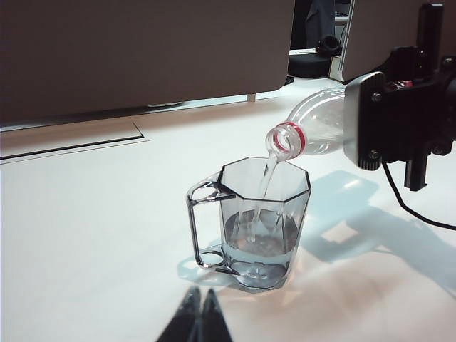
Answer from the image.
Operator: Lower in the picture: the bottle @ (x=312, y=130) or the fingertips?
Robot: the fingertips
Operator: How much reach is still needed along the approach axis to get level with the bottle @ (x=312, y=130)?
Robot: 21.7 cm
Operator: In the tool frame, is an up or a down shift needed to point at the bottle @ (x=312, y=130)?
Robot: down
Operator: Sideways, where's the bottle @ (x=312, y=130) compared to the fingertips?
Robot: right by 8.0 cm
